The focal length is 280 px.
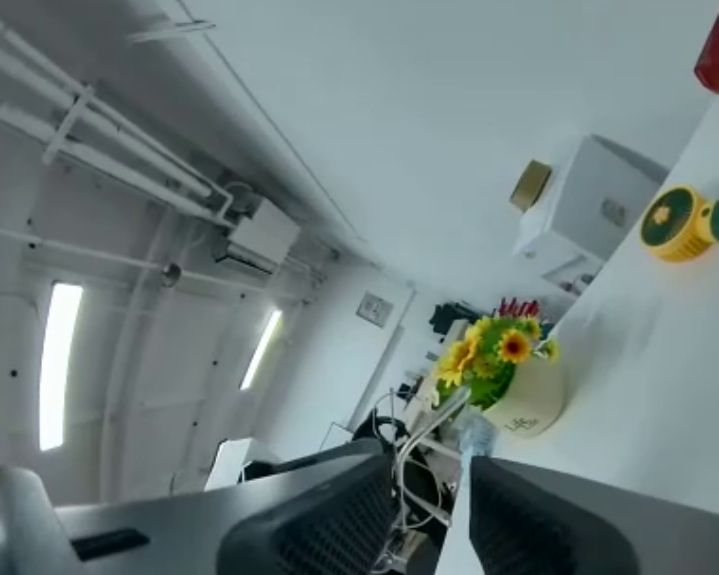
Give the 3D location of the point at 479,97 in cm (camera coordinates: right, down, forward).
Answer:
(31.0, -55.1, 69.3)

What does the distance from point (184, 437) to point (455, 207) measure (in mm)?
4530

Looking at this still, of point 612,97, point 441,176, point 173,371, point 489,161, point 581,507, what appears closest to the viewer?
point 581,507

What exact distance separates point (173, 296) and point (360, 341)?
2846 mm

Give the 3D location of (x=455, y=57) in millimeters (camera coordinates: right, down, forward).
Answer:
(211, -601, 613)

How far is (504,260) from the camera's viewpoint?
168.6 cm

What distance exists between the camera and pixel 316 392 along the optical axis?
486.6 cm

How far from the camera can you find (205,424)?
13.041 feet

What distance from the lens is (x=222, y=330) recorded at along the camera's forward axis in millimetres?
3714

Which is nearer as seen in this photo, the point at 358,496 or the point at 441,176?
the point at 358,496

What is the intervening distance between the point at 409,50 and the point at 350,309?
4.295m

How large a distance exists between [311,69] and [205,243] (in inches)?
97.74

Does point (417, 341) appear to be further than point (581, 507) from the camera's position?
Yes

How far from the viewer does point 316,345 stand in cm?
493.0

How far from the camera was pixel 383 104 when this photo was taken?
1.025m

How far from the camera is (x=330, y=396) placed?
4805 millimetres

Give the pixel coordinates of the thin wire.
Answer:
(409, 451)

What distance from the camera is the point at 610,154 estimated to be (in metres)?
0.506
